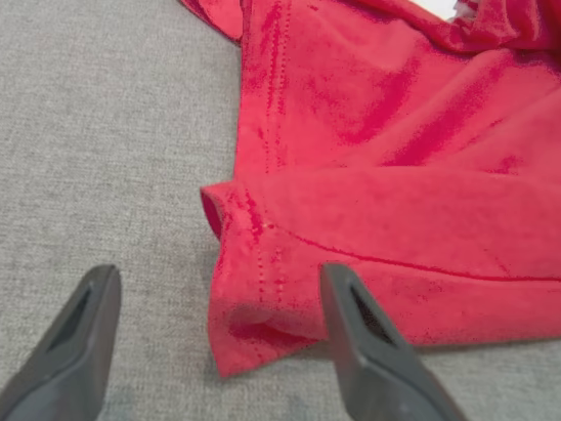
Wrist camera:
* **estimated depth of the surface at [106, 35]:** 25cm.
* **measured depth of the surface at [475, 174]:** 17cm.
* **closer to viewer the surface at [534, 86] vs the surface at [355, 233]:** The surface at [355, 233].
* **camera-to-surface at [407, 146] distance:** 20cm.
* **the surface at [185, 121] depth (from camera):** 20cm.
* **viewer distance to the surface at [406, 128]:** 21cm.
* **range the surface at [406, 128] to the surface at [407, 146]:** 1cm.
